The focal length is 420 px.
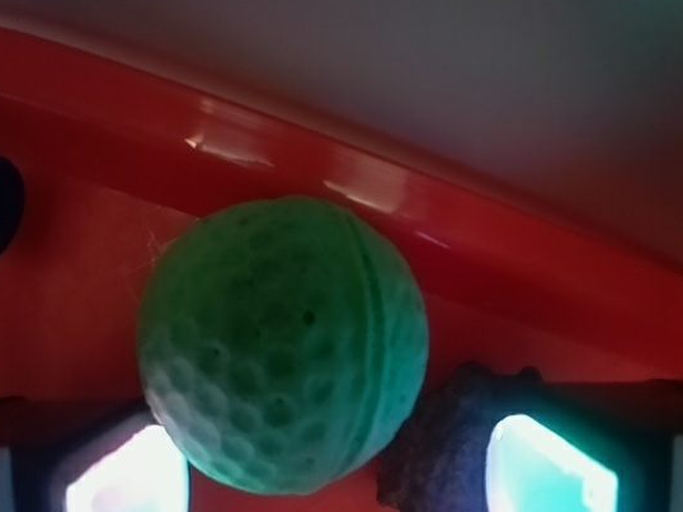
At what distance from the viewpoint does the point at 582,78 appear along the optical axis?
10.3cm

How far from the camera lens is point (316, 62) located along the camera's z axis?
0.094 m

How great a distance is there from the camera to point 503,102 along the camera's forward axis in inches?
3.94

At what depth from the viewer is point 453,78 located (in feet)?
0.322

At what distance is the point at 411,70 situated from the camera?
0.097m

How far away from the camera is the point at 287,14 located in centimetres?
9.3

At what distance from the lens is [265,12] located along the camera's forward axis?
9.2 cm
